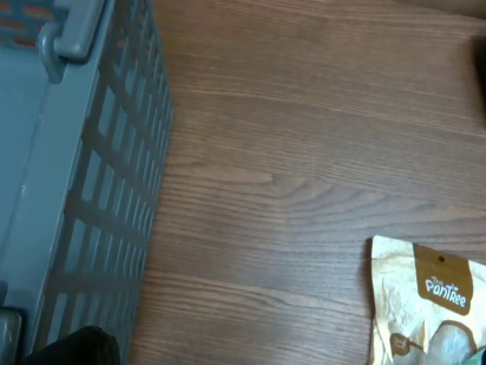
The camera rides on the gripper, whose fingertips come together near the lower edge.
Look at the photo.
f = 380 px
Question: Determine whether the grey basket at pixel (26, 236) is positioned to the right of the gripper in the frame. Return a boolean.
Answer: false

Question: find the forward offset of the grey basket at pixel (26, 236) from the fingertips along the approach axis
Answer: about 4.7 centimetres

